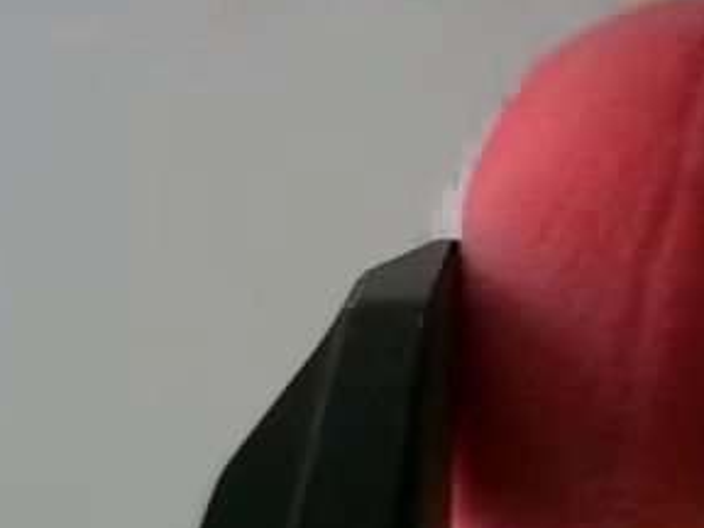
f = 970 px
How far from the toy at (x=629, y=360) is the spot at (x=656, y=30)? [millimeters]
30 millimeters.
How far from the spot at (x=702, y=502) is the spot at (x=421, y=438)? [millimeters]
30 millimeters.
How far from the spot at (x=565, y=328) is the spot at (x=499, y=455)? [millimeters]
14 millimeters.
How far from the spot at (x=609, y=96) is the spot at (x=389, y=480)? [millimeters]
38 millimeters.
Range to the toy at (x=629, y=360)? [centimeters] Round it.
8 centimeters.
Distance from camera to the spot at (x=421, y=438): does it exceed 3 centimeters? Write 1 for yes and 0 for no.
1
